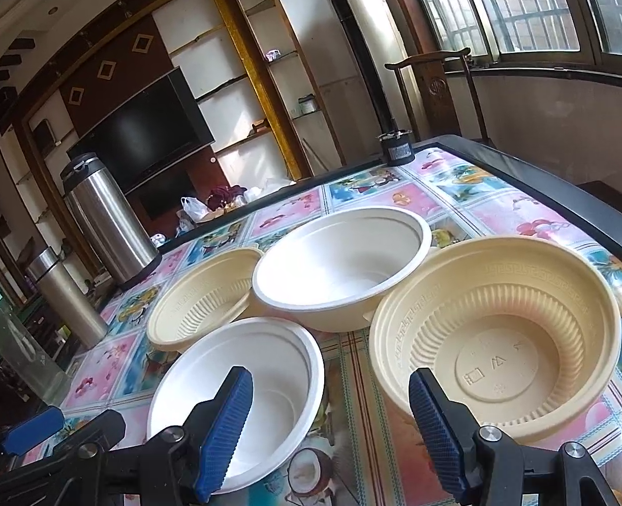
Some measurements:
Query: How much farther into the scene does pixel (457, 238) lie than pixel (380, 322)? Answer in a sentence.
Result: Along the optical axis, pixel (457, 238) is offset behind pixel (380, 322) by 111 mm.
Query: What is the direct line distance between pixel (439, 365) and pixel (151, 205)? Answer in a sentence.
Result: A string stretched from pixel (439, 365) to pixel (151, 205) would measure 2752 mm.
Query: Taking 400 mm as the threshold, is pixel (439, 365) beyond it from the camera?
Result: Nope
